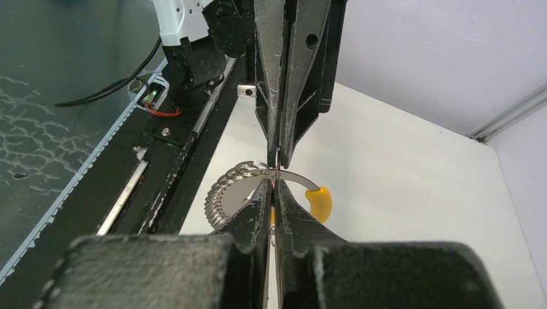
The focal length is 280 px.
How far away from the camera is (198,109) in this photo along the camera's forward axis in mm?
510

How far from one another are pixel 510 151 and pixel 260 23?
836 mm

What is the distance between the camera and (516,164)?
2.277ft

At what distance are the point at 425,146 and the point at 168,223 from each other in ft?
2.00

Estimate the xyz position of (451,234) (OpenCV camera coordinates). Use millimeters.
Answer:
(356, 162, 558)

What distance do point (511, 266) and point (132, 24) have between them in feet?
3.08

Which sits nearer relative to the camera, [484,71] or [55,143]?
[55,143]

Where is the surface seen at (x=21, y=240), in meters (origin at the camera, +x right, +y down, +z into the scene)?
(-0.313, 0.106, 0.338)

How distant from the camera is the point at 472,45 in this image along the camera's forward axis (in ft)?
2.07

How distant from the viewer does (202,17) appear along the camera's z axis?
398 mm

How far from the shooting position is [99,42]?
0.54m

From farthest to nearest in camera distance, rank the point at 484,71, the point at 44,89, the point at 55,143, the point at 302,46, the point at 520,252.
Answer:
the point at 484,71, the point at 520,252, the point at 44,89, the point at 55,143, the point at 302,46

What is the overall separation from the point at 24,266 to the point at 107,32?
0.45 meters

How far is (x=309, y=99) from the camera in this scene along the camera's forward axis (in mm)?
213

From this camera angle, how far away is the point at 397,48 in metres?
0.68

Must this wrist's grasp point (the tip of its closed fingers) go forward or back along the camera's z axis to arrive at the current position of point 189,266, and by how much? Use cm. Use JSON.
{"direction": "back", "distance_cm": 11.8}

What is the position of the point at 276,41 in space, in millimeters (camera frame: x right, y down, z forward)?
(0, -72, 175)

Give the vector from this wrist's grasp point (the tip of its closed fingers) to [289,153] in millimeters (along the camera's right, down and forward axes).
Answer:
(10, -18, 18)

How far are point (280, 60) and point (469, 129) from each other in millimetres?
864

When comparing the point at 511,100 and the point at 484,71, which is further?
the point at 511,100

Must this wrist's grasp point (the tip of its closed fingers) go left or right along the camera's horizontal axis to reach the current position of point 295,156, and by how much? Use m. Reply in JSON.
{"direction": "right", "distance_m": 0.040}

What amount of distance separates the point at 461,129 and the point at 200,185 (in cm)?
78.6

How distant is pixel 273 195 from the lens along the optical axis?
0.403 feet

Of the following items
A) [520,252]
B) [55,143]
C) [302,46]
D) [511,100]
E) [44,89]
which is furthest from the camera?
[511,100]

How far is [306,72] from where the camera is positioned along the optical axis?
0.17 m

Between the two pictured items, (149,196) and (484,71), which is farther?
(484,71)

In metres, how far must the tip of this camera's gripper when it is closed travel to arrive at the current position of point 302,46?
0.09
